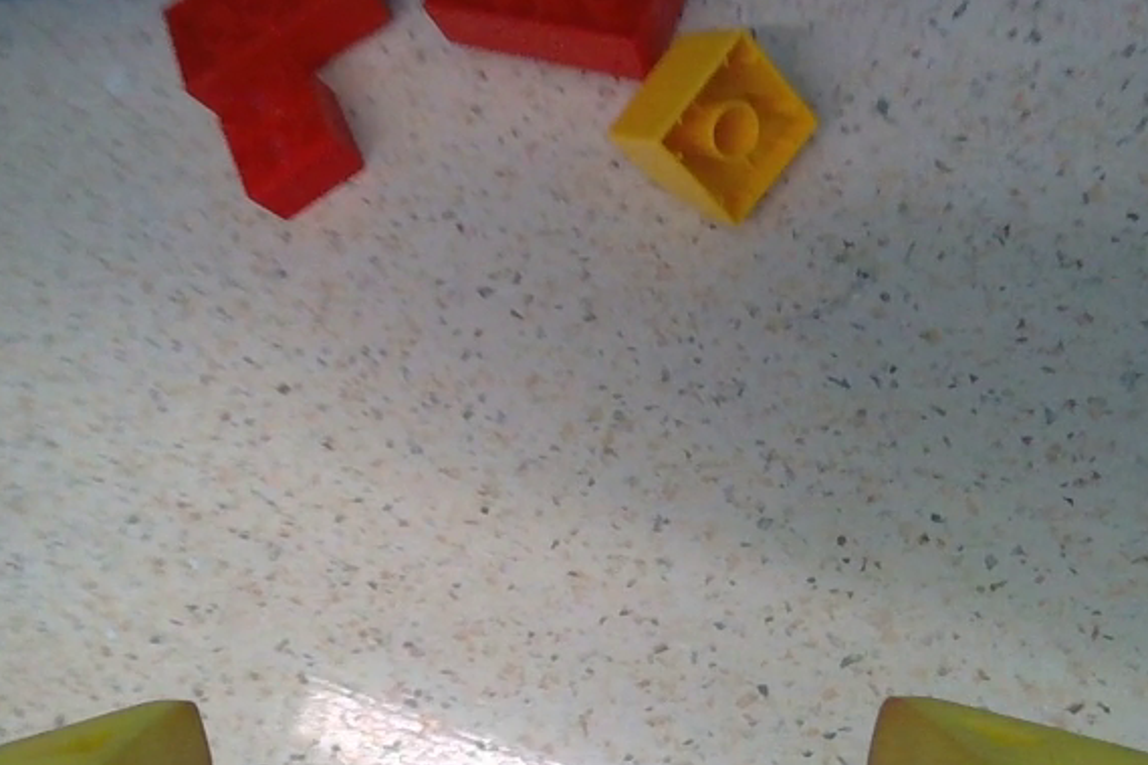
<question>Going sideways from the left border of the picture to the yellow brick located at column 713, row 126, would the path cross the small square red lego located at column 287, row 132's horizontal position? Format: JSON</question>
<answer>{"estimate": "yes"}</answer>
<question>Going straight to the small square red lego located at column 287, row 132 from the yellow brick located at column 713, row 126, does the wrist move toward the image's left or right side? Format: JSON</question>
<answer>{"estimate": "left"}</answer>
